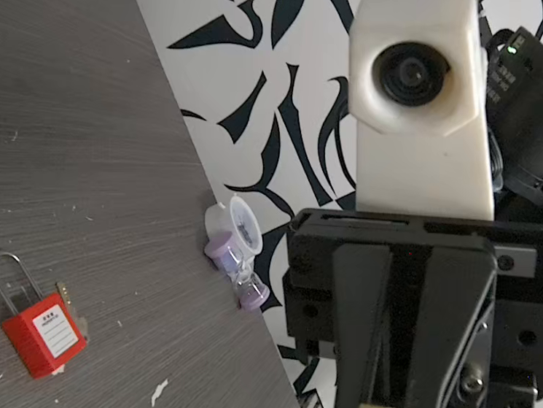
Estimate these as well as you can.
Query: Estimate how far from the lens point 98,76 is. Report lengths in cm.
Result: 60.9 cm
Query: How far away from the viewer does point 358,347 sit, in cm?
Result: 13.5 cm
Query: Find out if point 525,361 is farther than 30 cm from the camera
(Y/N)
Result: N
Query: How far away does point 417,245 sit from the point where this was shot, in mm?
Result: 153 mm
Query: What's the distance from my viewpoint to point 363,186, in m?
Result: 0.168 m
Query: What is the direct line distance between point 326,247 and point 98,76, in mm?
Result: 513 mm
